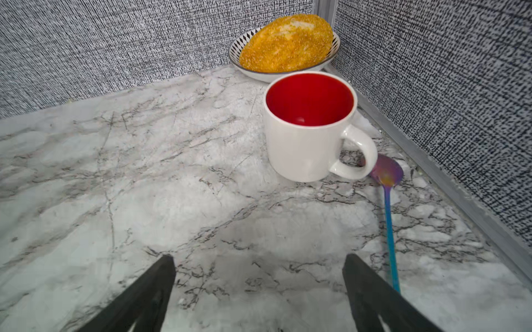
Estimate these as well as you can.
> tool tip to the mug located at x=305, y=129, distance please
10.0 cm.
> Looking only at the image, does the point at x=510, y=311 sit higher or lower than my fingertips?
Lower.
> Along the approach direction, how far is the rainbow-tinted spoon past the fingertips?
9.2 cm.
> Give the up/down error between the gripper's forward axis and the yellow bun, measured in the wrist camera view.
Up: 11.2 cm.
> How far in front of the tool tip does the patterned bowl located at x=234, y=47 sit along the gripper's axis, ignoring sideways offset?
38.1 cm.
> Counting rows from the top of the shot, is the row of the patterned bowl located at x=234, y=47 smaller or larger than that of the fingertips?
Smaller.
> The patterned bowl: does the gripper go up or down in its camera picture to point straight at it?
Up.
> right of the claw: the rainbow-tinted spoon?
Yes.
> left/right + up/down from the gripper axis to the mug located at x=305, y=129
Right: 3.6 cm, then up: 4.3 cm.
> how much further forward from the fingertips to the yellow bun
28.0 cm.
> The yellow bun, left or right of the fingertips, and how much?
Right: 4.1 cm.
